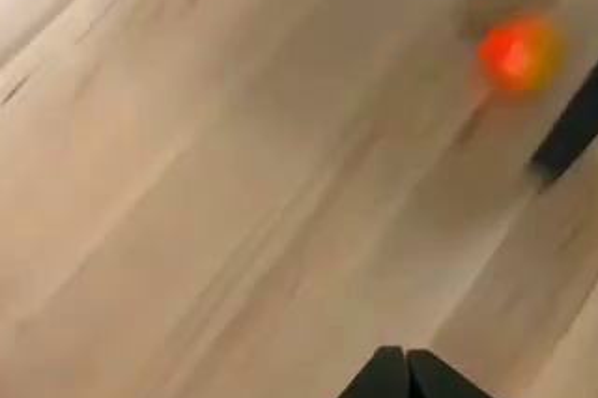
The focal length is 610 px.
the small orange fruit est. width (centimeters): 3.5
